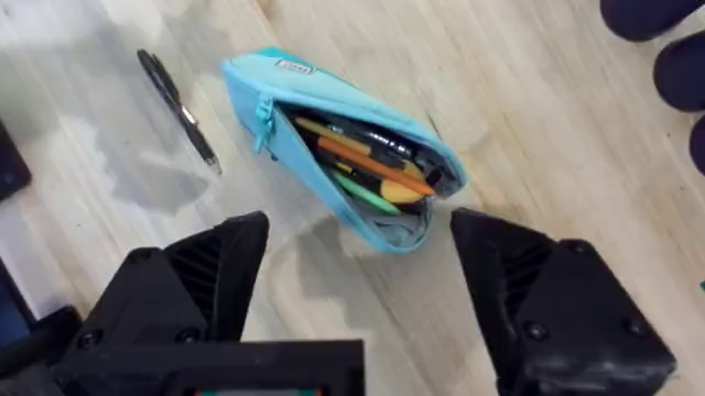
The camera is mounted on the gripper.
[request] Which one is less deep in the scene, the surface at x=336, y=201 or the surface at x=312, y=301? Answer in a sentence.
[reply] The surface at x=336, y=201 is closer to the camera.
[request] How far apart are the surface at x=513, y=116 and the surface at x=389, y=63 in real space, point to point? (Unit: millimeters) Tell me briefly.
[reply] Estimated: 134 millimetres.
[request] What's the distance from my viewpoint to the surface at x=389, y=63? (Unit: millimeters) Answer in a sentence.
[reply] The surface at x=389, y=63 sits about 402 millimetres away.
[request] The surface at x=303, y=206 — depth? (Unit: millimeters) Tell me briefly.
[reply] Close to 404 millimetres.
